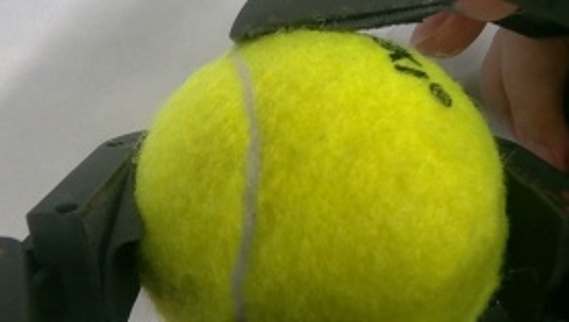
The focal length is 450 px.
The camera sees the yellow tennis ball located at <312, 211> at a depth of six centimetres.
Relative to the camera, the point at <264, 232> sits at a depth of six centimetres.
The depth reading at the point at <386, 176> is six centimetres.
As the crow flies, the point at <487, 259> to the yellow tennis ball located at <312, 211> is three centimetres.
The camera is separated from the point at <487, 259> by seven centimetres.
